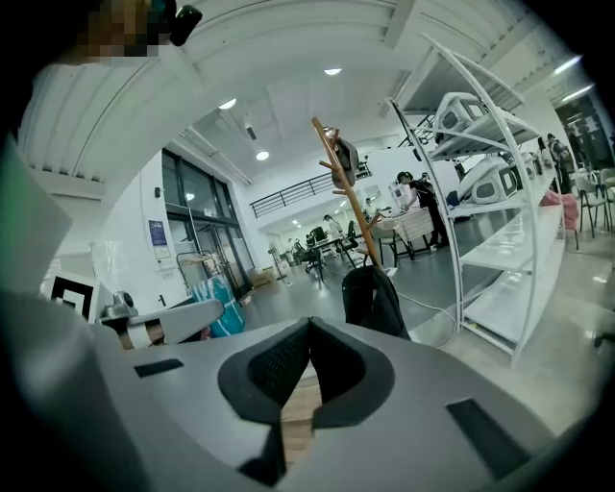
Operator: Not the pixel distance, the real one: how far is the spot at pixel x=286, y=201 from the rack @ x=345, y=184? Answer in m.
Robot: 6.04 m.
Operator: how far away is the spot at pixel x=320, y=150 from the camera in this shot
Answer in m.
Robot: 6.05 m.
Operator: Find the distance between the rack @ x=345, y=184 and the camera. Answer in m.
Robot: 0.58 m.
